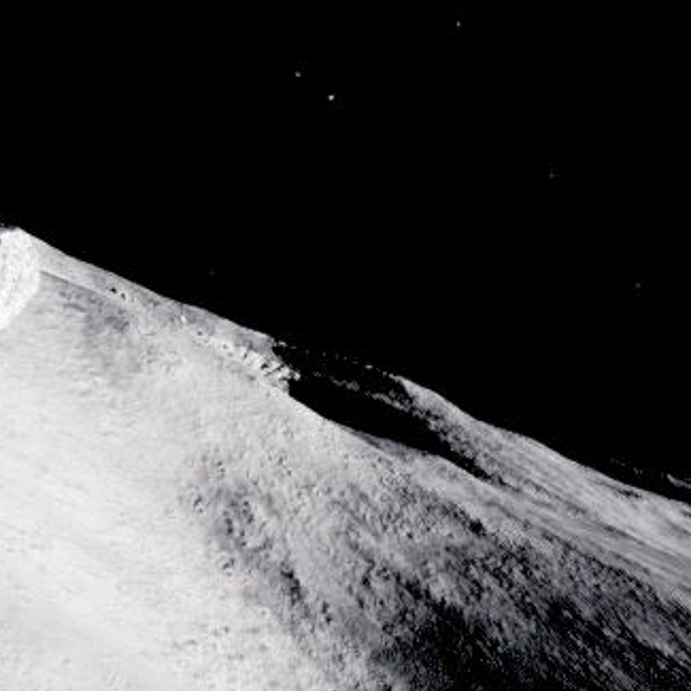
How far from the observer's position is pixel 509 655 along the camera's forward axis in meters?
50.5

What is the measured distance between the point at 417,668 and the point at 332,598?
28.2ft

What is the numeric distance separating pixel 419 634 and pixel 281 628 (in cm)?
1346

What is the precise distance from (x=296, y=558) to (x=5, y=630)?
38550 mm

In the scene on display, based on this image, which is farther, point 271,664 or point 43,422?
point 43,422

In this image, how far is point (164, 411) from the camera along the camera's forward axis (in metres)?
63.9

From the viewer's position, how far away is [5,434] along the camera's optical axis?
3359cm

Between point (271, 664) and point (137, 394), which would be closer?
point (271, 664)

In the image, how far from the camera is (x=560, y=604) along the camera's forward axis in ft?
214

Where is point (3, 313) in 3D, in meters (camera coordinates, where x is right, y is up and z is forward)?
(-26.32, 2.09, 52.25)

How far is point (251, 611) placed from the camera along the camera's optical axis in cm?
4108

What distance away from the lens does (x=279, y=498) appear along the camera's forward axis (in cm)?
6228

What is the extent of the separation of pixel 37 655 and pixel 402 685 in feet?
101

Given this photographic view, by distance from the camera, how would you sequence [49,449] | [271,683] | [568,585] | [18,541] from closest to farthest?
[18,541]
[271,683]
[49,449]
[568,585]

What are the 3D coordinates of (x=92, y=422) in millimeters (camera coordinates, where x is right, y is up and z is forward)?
(-19653, -6228, 51831)

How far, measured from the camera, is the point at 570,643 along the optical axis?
56247 mm

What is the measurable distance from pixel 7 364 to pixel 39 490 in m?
20.8

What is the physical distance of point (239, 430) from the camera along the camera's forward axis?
72.0 metres

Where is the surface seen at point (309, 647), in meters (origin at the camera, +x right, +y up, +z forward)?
(-2.32, -19.38, 41.07)

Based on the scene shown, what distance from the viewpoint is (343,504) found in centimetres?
6972

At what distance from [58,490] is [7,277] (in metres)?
24.7

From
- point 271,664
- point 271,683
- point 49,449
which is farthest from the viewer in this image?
point 49,449

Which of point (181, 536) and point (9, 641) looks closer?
point (9, 641)
